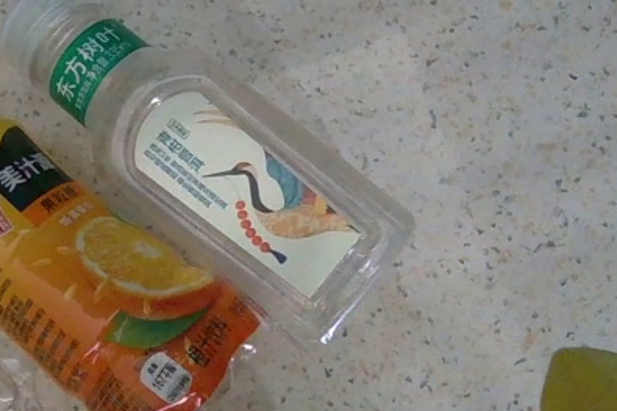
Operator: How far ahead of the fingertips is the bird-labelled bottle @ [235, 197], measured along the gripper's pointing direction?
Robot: approx. 9.9 centimetres
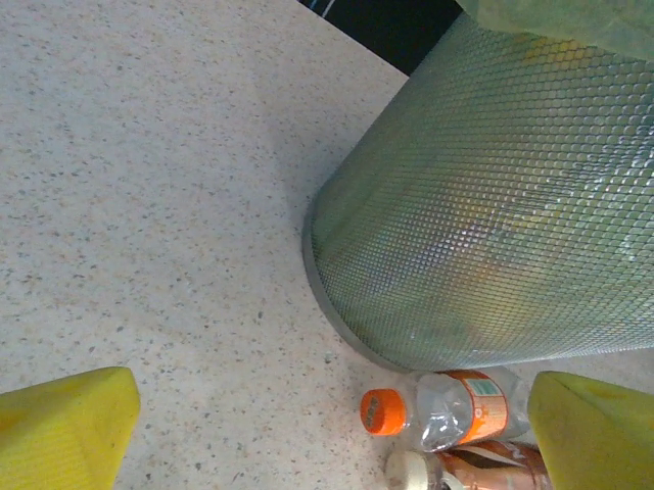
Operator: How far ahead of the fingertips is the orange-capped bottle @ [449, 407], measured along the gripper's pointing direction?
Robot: approx. 13.6 centimetres
